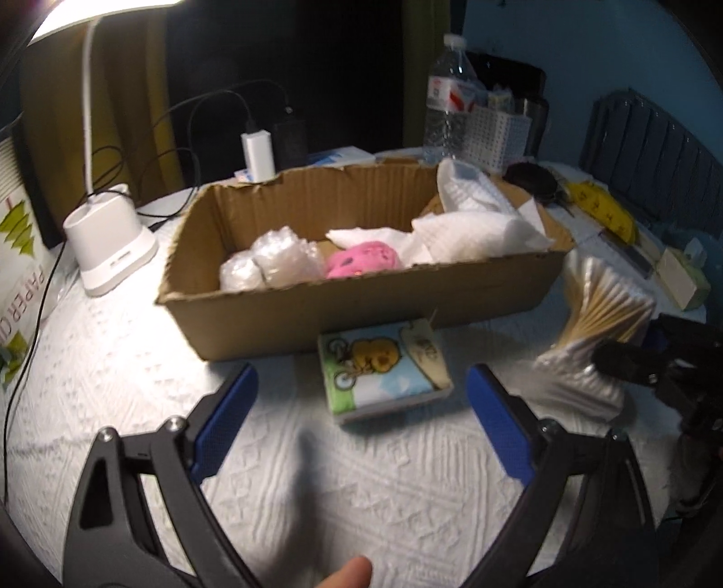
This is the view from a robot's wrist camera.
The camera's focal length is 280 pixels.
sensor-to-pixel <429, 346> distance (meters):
0.143
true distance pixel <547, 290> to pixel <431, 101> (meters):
0.301
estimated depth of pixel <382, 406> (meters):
0.125
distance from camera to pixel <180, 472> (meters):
0.048
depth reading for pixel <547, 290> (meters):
0.180
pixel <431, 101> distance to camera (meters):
0.314
